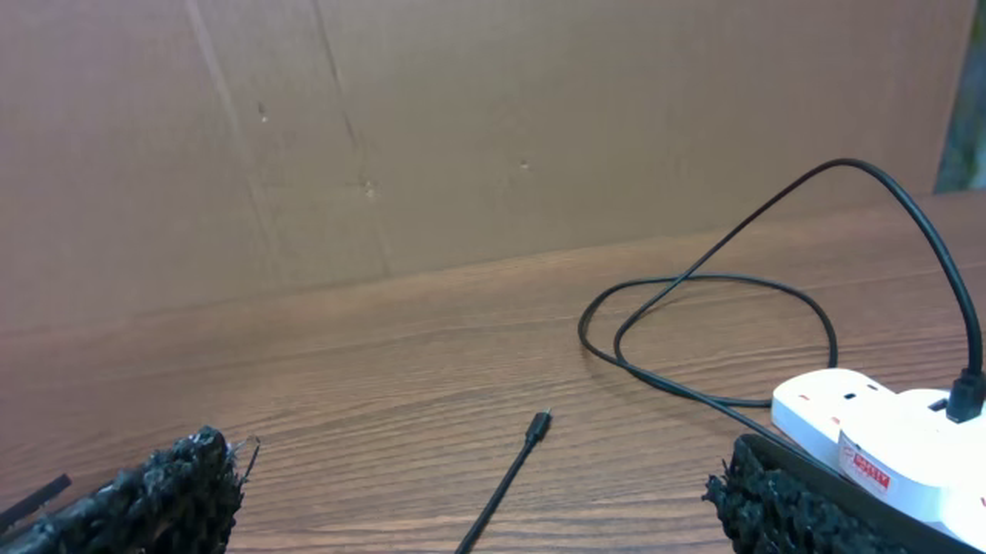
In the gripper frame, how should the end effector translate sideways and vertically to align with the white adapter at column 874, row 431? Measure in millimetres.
Right: 191 millimetres, down: 102 millimetres

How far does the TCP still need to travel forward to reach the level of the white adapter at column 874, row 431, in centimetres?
Approx. 12.1 centimetres

